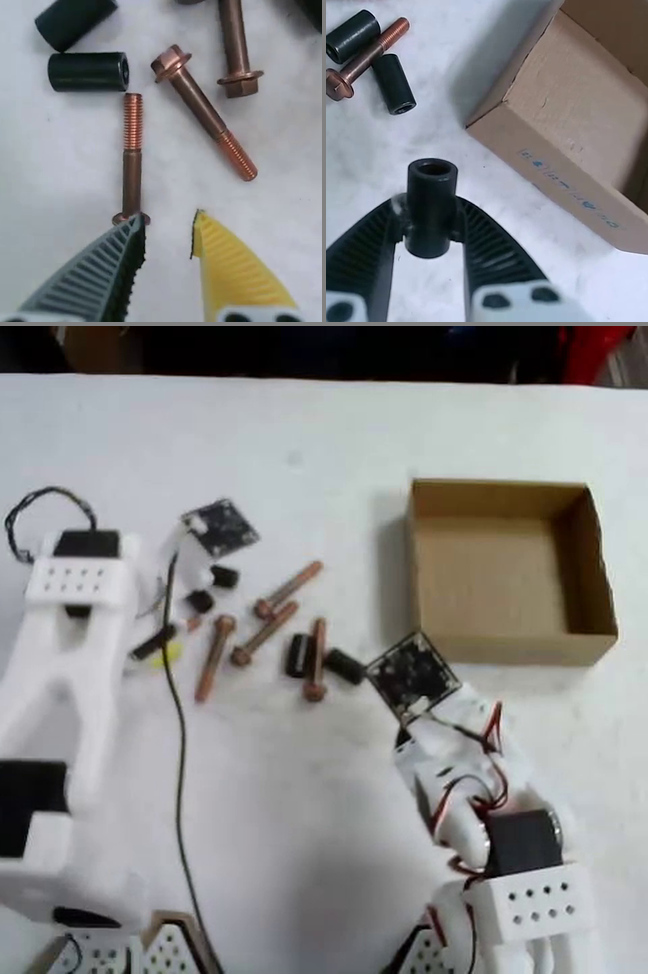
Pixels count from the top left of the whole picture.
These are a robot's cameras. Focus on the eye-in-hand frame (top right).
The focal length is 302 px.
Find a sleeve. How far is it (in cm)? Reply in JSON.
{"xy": [430, 201], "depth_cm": 11.2}
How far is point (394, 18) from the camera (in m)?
0.208
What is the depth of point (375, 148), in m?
0.184
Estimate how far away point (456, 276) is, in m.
0.180
